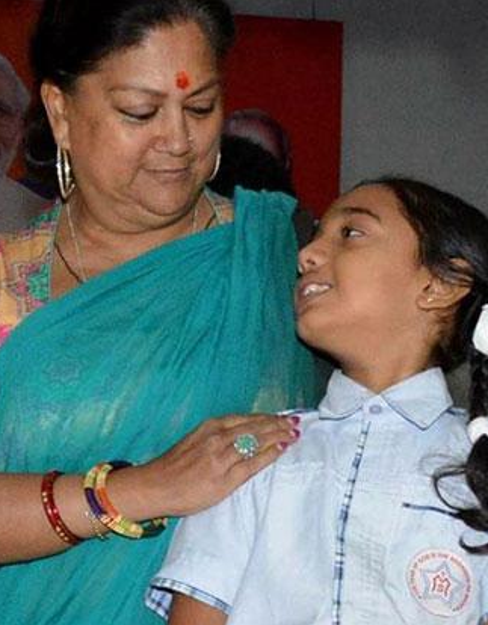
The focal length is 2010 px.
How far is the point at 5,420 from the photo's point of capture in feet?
7.68

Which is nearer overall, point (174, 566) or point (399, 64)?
point (174, 566)

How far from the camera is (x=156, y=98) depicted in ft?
7.71

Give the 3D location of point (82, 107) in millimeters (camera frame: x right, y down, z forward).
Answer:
(-193, -244, 2397)

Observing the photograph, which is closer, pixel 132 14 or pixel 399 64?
pixel 132 14

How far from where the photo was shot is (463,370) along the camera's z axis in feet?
9.23

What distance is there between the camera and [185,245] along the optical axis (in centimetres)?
244

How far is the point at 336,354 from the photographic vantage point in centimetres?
224

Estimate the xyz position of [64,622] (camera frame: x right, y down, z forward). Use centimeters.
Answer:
(-21, 36, 231)

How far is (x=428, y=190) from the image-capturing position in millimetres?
2323

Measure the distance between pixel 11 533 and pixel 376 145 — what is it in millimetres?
3569

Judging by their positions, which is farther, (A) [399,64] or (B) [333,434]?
(A) [399,64]

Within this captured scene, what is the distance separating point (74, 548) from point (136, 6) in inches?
25.4

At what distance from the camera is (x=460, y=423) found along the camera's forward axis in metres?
2.22

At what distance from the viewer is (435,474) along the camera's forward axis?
2.11 m

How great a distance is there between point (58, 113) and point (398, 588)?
76 cm

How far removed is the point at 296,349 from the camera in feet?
7.85

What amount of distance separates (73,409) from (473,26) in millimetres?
3614

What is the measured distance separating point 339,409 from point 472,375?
0.16 m

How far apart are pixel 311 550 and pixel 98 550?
299 mm

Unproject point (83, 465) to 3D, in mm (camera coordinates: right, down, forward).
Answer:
(-186, 178, 2319)
